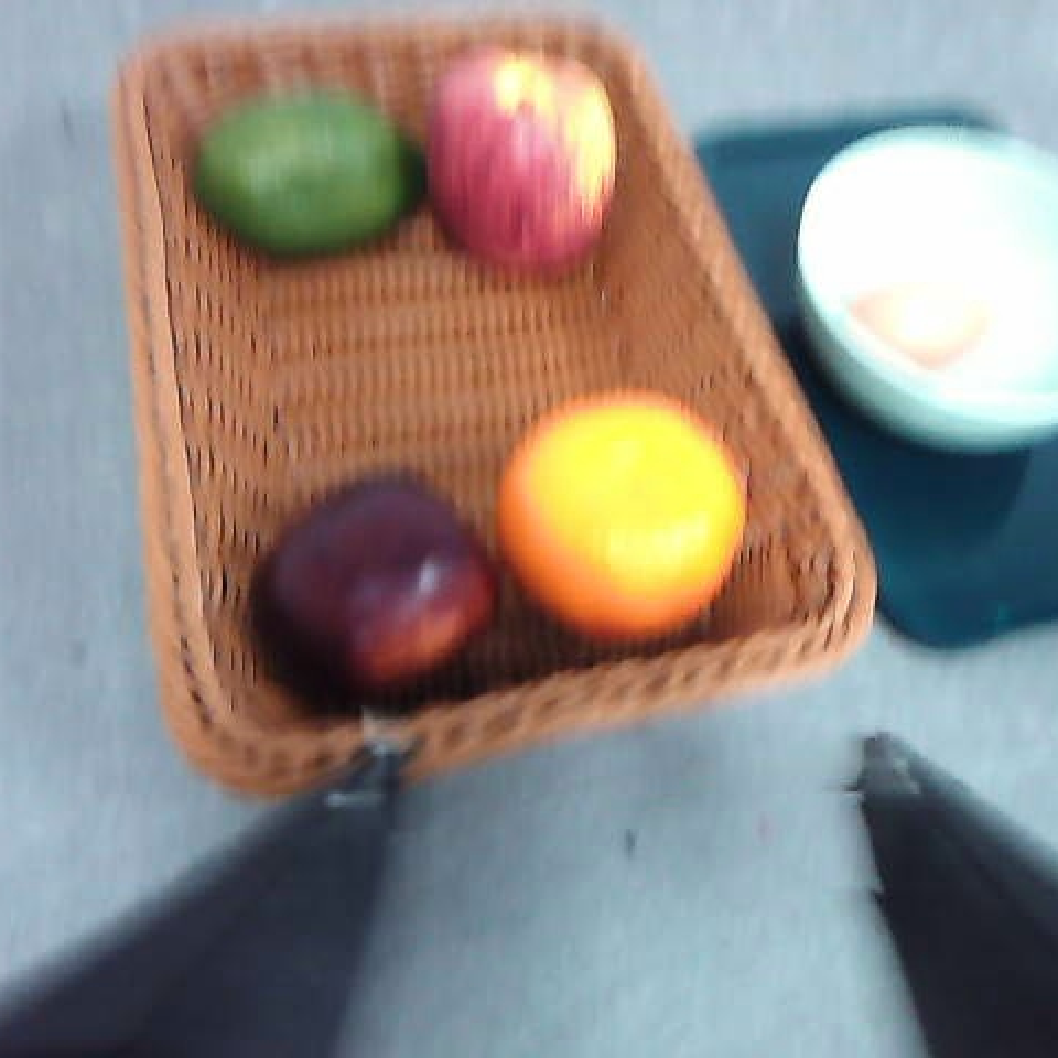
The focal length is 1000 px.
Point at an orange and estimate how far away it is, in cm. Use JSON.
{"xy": [622, 505], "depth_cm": 28.5}
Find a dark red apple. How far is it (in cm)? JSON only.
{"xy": [378, 585], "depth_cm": 26.5}
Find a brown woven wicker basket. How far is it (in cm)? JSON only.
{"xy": [289, 380], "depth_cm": 36.2}
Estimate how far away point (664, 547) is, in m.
0.283
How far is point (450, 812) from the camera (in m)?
0.305
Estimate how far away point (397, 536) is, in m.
0.271
